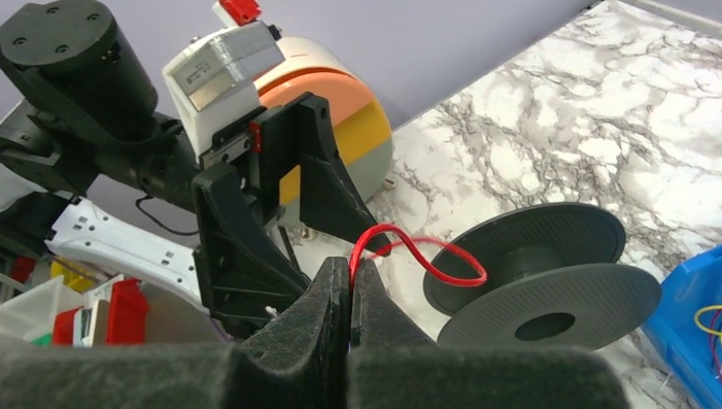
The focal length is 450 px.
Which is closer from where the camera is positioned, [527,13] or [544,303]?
[544,303]

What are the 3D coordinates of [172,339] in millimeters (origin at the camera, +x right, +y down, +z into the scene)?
(-297, 213, 705)

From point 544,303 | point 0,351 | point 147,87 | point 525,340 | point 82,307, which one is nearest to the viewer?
point 147,87

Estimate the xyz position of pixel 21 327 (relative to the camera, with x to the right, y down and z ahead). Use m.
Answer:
(-0.598, 0.216, 0.786)

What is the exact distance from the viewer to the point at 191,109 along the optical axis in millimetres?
225

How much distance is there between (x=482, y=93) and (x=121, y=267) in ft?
1.993

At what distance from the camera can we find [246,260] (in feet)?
0.819

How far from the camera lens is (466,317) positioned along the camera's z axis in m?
0.358

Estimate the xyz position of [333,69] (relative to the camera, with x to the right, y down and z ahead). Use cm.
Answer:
(-3.4, -16.8, 56.0)

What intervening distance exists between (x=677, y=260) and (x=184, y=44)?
68.7 cm

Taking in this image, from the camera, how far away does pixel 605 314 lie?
385mm

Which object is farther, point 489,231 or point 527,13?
point 527,13

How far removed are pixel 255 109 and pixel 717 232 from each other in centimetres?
51.3

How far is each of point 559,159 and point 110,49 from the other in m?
0.564

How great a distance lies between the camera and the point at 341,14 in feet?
2.281

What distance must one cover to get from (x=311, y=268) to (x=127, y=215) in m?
0.345

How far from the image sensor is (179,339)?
27.47 inches

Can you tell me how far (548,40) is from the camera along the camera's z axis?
0.780 metres

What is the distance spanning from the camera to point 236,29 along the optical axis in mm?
214

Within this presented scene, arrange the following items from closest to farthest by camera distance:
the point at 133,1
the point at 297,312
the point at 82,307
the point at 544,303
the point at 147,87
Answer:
1. the point at 297,312
2. the point at 147,87
3. the point at 544,303
4. the point at 133,1
5. the point at 82,307

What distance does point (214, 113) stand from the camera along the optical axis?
23.3 cm

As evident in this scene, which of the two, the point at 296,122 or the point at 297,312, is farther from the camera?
the point at 296,122

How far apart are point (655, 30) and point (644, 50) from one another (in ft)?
0.174
